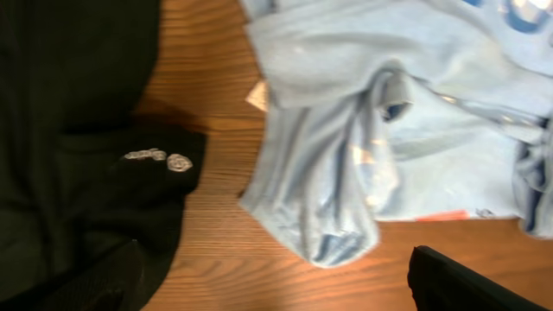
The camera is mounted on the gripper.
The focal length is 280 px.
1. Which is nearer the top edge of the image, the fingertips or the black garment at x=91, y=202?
the black garment at x=91, y=202
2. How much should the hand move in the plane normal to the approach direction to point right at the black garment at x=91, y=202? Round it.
left: 17 centimeters and down: 7 centimeters
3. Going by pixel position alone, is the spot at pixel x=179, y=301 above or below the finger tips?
below
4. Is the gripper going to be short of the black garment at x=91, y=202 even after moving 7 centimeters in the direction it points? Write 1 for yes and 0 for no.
1
